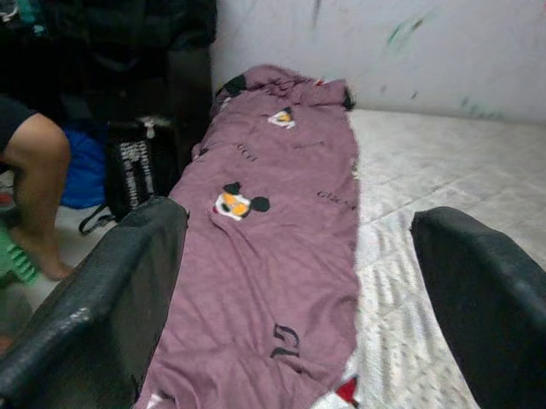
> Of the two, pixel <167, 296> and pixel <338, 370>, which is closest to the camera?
pixel <167, 296>
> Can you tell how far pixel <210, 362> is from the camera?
402 millimeters
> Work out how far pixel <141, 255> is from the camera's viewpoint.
68 millimeters
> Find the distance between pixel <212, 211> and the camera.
737 millimeters
